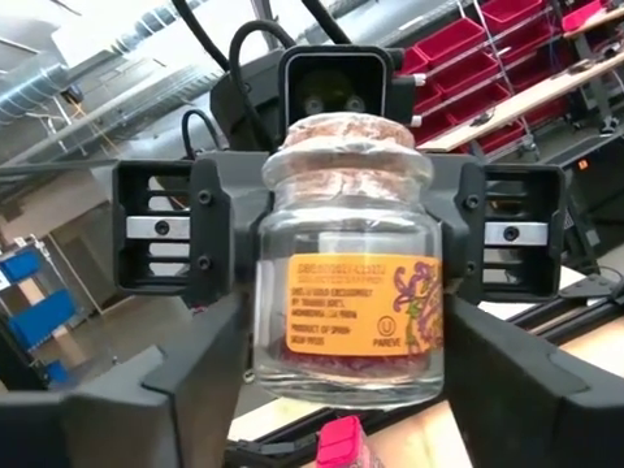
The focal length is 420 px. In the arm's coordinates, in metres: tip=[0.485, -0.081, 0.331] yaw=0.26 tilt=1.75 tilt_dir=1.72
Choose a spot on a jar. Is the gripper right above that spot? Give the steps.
Jar: at (347, 294)
Going straight down, the gripper lands at: (339, 305)
Gap right in the picture ≈ 0.004 m
Gap up in the picture ≈ -0.027 m, after correcting for the viewing angle (in raw pixels, the point is above the landing spot)
Picture right, in the arm's axes = (cos(yaw), sin(yaw)) = (cos(0.26), sin(0.26)) = (0.966, 0.257)
Picture up, in the arm's axes = (-sin(yaw), cos(yaw)) = (-0.257, 0.966)
Move = gap right × picture right + gap up × picture up = 0.004 × (0.966, 0.257) + (-0.027) × (-0.257, 0.966) = (0.011, -0.025) m
New position = tip + move = (0.485, -0.081) + (0.011, -0.025) = (0.496, -0.106) m
Length of the move = √(0.011² + (-0.025)²) = 0.027 m
Lined up (within 0.02 m)? 0.027 ≥ 0.02, so no
